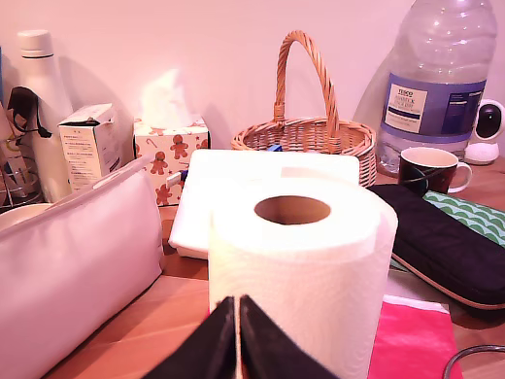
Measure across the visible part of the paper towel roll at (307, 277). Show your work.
Real size ≈ 9.8 cm
Edge pixels: (209, 257), (383, 293)
Apparent size = √((383 - 209)² + (293 - 257)²) = 178 px
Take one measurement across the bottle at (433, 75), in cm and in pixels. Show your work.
Real size ≈ 16.6 cm
Edge pixels: (388, 63), (482, 88)
Apparent size = √((482 - 388)² + (88 - 63)²) = 97 px
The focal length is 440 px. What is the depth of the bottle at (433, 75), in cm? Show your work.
Distance = focal length × real size / apparent size = 440 × 16.6 / 97 = 75.3 cm
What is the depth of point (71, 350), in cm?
41.5
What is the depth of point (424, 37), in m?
0.72
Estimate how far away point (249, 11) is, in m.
0.69
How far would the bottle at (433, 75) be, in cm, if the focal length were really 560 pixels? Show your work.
Distance = focal length × real size / apparent size = 560 × 16.6 / 97 = 95.8 cm
